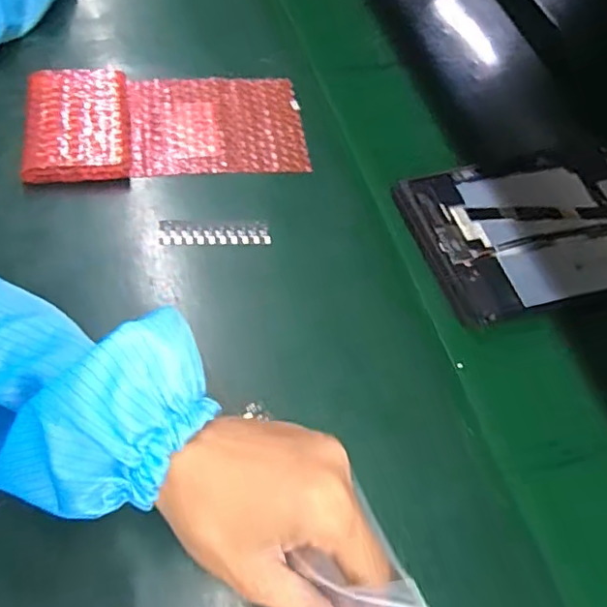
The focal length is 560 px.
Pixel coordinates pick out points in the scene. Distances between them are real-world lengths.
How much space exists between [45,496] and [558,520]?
36.7 centimetres

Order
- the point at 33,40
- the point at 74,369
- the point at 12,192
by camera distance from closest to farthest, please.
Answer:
the point at 74,369, the point at 12,192, the point at 33,40

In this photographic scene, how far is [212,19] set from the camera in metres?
0.65

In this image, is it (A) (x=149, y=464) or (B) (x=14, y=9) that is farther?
(B) (x=14, y=9)

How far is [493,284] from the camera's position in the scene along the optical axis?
509 millimetres

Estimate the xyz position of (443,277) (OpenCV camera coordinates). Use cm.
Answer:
(11.7, -2.7, 50.9)

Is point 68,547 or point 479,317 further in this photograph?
point 479,317

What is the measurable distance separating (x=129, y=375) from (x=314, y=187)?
322 millimetres

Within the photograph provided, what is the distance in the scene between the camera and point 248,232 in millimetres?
493

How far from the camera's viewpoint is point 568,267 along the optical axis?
1.735ft

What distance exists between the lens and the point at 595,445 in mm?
488

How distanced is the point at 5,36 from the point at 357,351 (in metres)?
0.46

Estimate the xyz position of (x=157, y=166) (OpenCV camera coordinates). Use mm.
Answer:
(-139, -131, 498)

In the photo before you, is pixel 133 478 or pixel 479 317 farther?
pixel 479 317

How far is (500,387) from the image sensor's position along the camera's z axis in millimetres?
494

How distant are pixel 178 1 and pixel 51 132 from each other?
0.30 metres

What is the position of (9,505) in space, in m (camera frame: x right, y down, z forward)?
(-0.201, 0.136, 0.369)

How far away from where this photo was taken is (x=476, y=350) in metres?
0.50

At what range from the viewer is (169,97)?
0.53 meters

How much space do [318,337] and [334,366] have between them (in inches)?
1.09

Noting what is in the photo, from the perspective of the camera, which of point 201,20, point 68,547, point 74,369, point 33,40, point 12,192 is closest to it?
point 74,369

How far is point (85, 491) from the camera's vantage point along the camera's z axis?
0.24 meters

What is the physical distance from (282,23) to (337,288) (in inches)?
14.49
